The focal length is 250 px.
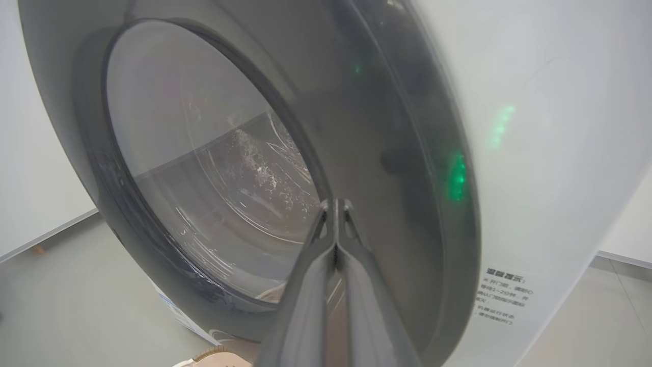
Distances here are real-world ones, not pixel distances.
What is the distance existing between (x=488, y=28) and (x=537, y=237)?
0.093m

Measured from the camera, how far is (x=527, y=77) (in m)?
0.090

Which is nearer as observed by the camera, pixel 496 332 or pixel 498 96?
pixel 498 96

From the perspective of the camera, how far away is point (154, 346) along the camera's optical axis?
522mm

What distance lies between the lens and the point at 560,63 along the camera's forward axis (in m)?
0.084

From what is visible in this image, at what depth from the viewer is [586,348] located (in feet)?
1.780

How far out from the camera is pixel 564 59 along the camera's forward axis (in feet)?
0.272

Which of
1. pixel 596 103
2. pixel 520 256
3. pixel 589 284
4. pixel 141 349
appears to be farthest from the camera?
pixel 589 284

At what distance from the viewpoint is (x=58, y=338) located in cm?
51.7

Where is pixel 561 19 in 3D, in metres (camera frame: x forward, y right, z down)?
(0.079, 0.080, -0.055)

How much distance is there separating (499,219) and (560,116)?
0.050 m

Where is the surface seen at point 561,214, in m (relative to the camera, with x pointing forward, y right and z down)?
(0.104, 0.103, 0.014)

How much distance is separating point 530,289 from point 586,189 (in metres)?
0.060

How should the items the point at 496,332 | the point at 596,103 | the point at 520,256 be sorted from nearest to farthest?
the point at 596,103
the point at 520,256
the point at 496,332

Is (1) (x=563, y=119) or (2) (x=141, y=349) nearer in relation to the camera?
(1) (x=563, y=119)

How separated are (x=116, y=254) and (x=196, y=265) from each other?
64.2 centimetres

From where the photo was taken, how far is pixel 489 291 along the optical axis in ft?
0.446

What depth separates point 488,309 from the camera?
141 mm

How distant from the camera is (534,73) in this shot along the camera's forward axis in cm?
8.8

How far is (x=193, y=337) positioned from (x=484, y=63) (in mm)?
691

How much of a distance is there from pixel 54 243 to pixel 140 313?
475 millimetres

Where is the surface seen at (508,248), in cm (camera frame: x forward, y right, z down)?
(12.1, 9.1, 3.2)

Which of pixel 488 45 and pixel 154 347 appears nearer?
pixel 488 45
